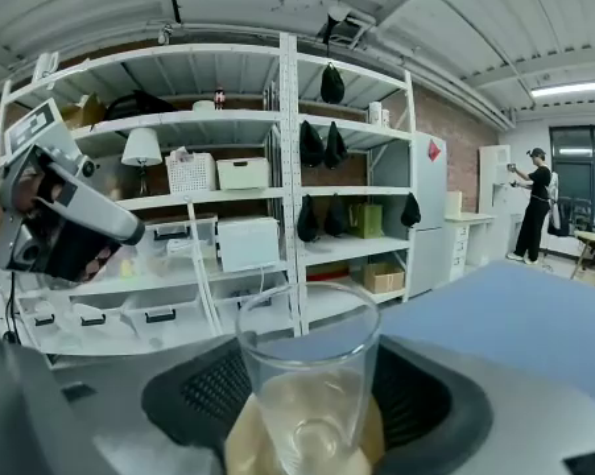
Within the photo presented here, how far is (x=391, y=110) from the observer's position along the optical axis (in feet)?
6.079

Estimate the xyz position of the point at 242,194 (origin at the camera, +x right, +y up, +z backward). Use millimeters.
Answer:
(-284, 217, -986)

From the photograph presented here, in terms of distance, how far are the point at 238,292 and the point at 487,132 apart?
4731 millimetres

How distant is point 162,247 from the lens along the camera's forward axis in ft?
2.853

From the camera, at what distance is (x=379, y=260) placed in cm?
180.1

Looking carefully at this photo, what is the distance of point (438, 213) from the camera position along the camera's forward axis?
1.516 meters

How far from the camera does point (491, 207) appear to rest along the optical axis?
233.9 centimetres

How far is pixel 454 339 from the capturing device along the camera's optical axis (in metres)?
0.207

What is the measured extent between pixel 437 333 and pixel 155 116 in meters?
1.275

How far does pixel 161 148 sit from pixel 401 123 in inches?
73.04

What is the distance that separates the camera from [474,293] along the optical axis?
0.302m

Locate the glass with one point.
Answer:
[305, 352]

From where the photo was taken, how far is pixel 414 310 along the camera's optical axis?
290 mm

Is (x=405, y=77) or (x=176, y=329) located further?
(x=405, y=77)

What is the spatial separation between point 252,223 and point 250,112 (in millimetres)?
577

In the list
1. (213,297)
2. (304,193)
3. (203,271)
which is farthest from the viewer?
(304,193)

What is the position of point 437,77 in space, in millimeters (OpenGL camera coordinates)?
(1647, 1949, -1639)

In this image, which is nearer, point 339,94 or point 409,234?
point 339,94
